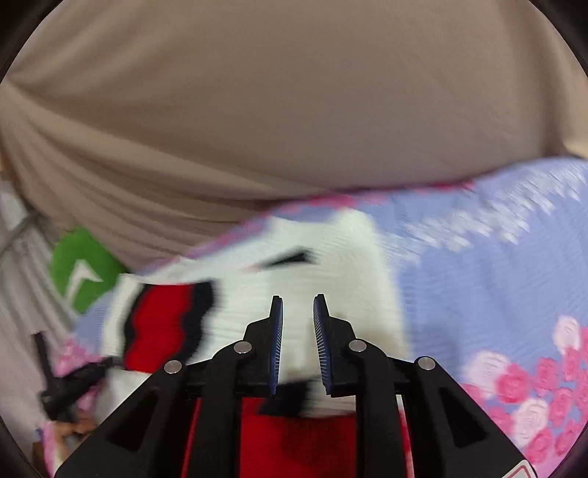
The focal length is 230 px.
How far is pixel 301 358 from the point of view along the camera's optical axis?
6.66 inches

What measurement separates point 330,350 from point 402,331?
0.10 m

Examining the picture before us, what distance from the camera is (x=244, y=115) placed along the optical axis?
20.3cm

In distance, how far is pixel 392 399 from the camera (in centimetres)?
4.9

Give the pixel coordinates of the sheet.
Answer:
(496, 264)

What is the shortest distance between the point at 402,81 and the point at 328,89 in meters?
0.07

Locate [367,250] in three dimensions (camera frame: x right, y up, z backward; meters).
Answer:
(0.071, -0.007, -0.215)

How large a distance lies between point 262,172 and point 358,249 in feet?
0.47

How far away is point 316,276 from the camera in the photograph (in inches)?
8.59

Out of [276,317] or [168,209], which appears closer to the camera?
[276,317]

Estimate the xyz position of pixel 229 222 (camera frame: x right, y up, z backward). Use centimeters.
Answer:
(-11.4, 3.6, -38.0)

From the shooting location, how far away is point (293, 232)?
276mm

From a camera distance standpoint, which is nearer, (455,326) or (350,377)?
(350,377)

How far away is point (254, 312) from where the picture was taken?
8.52 inches

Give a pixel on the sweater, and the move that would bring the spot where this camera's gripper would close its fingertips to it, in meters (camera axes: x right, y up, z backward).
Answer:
(341, 257), offset (0.045, 0.022, -0.093)

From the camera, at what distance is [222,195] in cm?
31.7

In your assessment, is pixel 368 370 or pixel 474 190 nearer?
pixel 368 370

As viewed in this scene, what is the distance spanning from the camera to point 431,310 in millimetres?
146

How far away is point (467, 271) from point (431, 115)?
0.15 m
